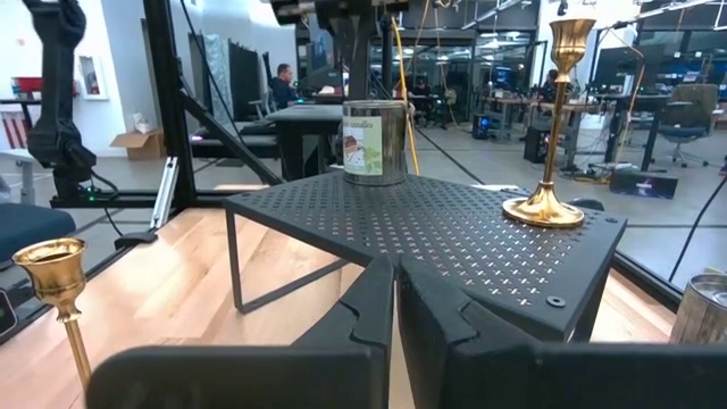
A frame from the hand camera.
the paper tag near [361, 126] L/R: left
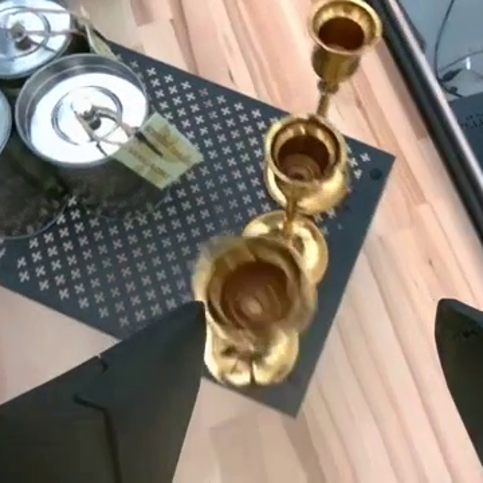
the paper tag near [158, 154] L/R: left
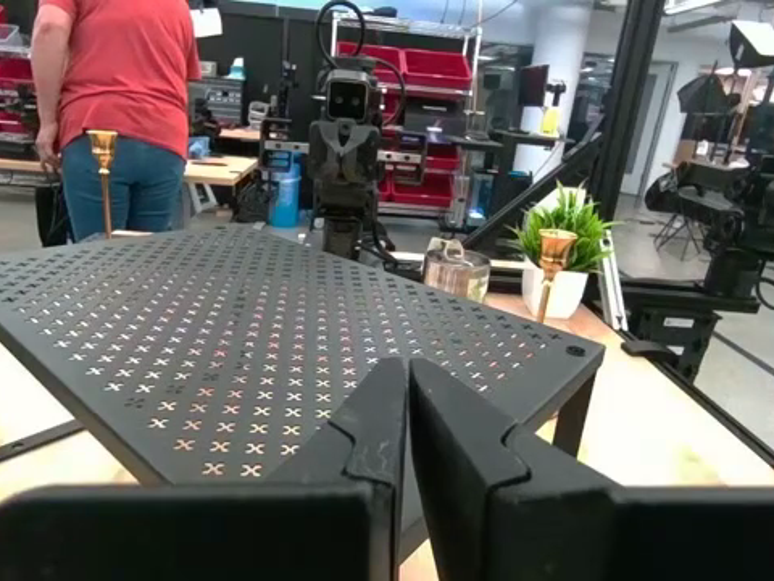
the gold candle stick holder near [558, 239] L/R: right
